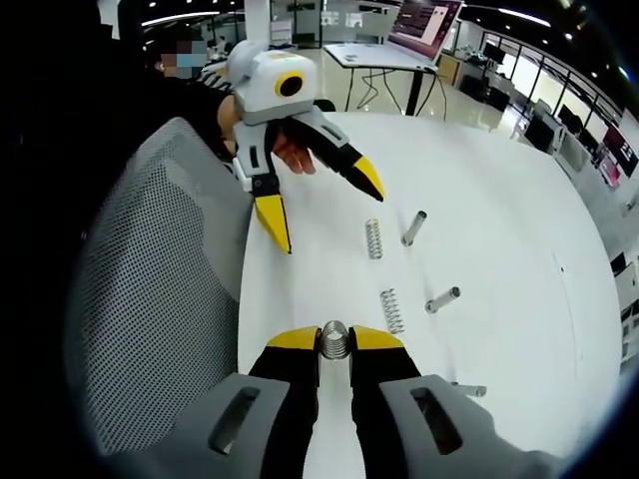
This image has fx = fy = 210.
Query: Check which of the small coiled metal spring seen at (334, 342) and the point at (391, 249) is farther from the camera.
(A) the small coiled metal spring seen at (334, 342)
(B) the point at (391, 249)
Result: B
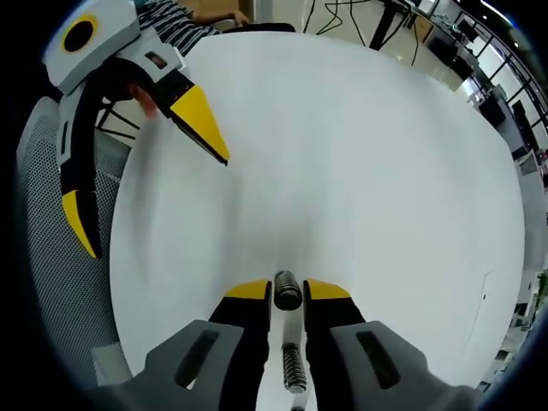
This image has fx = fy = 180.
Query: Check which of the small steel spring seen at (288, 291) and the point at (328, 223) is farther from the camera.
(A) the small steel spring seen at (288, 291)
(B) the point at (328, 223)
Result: B
